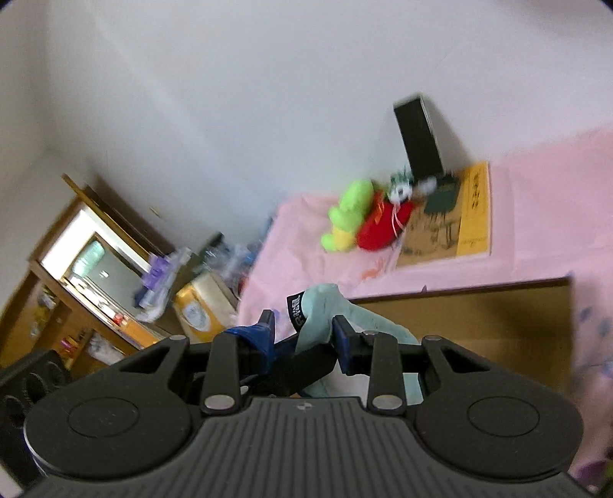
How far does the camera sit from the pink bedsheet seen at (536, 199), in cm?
Estimated at 34.2 cm.
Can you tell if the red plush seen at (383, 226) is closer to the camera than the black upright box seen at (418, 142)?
no
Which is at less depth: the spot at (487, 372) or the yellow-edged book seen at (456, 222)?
The spot at (487, 372) sits closer.
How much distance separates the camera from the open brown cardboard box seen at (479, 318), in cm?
Maybe 26.4 cm.
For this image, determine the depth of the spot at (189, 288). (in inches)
I'd estimate 32.1 in.
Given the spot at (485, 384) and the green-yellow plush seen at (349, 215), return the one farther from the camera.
I'd go with the green-yellow plush seen at (349, 215).
